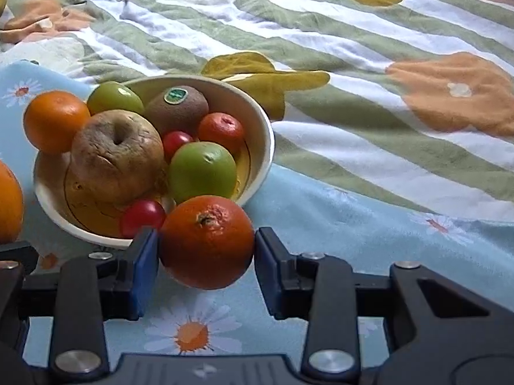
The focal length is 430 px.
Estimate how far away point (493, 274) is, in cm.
25.6
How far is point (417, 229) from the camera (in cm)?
30.0
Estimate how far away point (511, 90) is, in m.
0.659
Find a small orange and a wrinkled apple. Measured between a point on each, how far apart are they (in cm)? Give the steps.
Small orange: pixel (57, 122), depth: about 33.7 cm
Wrinkled apple: pixel (117, 155), depth: about 30.8 cm
Difference in the image plane: about 6.2 cm
Depth difference = 33.7 - 30.8 = 2.9 cm
Straight-line distance = sqrt(difference in the image plane^2 + depth difference^2) = sqrt(6.2^2 + 2.9^2) = 6.8 cm
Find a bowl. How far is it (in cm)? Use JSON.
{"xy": [256, 150], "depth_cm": 35.5}
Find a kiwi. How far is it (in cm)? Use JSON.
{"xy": [178, 106], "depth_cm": 37.9}
